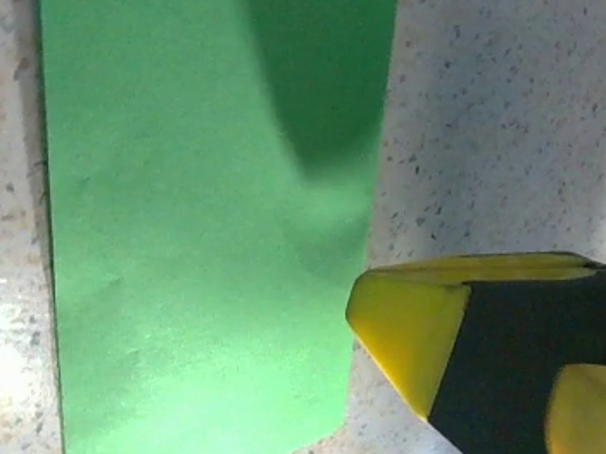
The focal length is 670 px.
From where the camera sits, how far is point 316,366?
0.23 metres

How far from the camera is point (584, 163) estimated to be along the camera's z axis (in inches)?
11.97

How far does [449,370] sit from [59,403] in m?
0.10

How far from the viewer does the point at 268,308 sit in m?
0.20

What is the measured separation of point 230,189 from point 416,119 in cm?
7.2

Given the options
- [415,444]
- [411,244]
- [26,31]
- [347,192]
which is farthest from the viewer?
[415,444]

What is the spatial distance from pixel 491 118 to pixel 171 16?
5.40 inches

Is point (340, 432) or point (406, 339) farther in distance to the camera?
point (340, 432)

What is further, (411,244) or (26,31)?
(411,244)

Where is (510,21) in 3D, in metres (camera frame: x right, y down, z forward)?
(0.070, -0.070, 0.228)

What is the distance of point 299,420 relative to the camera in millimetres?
234

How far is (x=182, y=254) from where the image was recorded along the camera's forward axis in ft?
0.56

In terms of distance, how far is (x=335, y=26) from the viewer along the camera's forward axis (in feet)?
0.58

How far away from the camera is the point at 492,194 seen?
0.858ft

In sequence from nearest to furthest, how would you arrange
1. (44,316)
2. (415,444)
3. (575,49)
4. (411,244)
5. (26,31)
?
1. (26,31)
2. (44,316)
3. (411,244)
4. (575,49)
5. (415,444)

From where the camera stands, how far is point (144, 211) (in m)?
0.16

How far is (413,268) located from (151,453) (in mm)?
90

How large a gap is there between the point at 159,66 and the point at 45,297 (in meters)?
0.06

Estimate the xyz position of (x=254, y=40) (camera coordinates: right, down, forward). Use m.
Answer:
(-0.012, -0.046, 0.161)

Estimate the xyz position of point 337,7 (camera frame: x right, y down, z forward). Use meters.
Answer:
(0.009, -0.058, 0.174)

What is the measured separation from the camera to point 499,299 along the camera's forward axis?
0.17m

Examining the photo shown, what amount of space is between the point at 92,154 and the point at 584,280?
0.12 meters

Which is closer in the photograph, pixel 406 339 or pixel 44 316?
pixel 44 316
